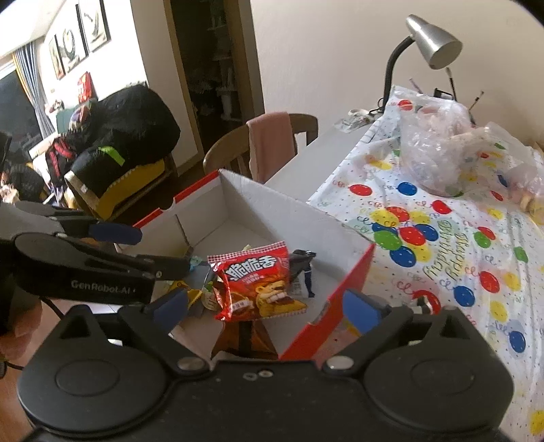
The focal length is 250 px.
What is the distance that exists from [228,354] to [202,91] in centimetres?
330.6

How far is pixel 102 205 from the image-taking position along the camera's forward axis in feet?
4.700

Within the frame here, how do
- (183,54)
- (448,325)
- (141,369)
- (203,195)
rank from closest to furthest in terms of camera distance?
(141,369) < (448,325) < (203,195) < (183,54)

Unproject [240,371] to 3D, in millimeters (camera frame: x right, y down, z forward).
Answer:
(-6, 34, 54)

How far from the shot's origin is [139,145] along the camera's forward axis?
1.467 meters

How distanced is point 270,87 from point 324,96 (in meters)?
0.281

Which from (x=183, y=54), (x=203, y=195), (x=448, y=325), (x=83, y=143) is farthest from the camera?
(x=183, y=54)

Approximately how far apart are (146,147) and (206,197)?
1.415 meters

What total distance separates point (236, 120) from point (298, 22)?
7.356 ft

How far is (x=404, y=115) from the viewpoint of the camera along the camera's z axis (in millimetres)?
477

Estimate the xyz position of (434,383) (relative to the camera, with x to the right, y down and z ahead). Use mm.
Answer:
(39, 36, 42)

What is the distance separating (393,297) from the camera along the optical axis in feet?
1.054

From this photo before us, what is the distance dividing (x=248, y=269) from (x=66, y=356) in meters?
0.243

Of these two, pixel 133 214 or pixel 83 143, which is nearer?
pixel 83 143

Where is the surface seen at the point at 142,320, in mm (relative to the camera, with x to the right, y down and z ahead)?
(-41, 30, 74)

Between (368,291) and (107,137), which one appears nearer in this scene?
(368,291)

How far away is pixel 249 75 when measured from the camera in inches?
90.44

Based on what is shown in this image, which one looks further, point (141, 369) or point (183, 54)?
point (183, 54)

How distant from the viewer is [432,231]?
0.394 meters

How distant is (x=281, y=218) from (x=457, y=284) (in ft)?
0.997

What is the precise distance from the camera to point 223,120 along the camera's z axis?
2.996 meters

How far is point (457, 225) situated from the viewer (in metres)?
0.392

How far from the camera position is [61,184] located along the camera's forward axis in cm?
140.5
